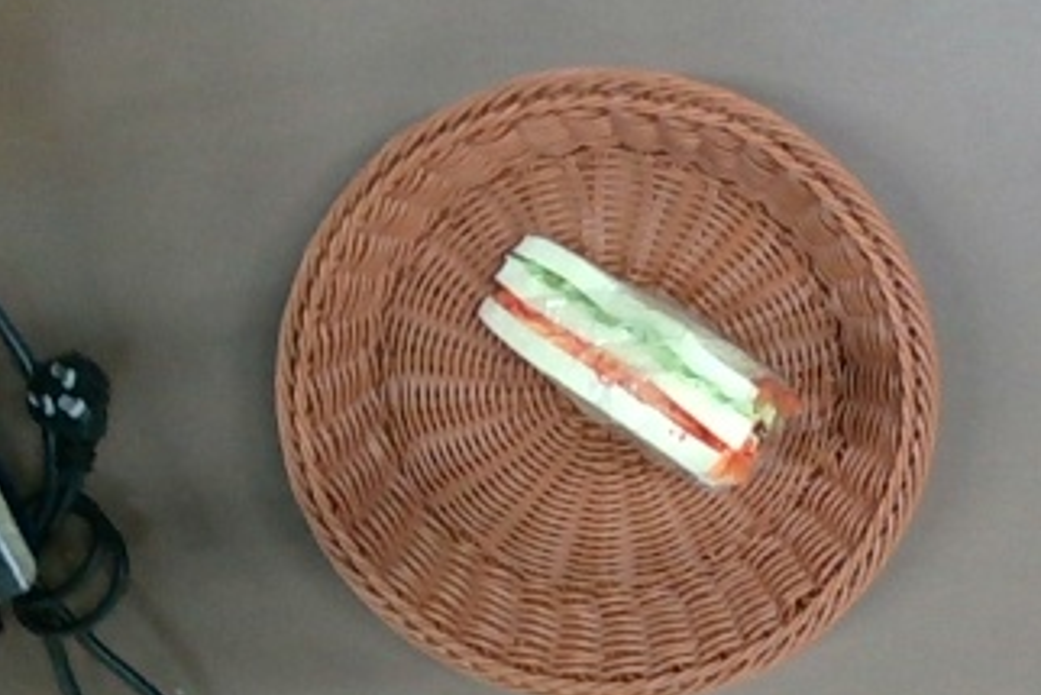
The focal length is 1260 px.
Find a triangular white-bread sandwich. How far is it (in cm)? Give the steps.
Location: (628, 357)
Endpoints: (597, 411), (667, 306)
Size in pixels = sqrt((667 - 597)^2 + (411 - 306)^2) = 126 px
Physical size: about 5.2 cm
Distance = focal length * physical size / size in pixels = 1260 * 5.2 / 126 = 52.0 cm
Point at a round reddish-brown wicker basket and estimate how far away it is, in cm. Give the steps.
Location: (383, 496)
Endpoints: (276, 387), (939, 387)
Size in pixels = 939 - 276 = 663 px
Physical size: about 29.3 cm
Distance = focal length * physical size / size in pixels = 1260 * 29.3 / 663 = 55.7 cm
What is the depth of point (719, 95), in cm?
52.5
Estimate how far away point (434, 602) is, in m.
0.59
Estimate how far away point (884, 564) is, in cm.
57.4
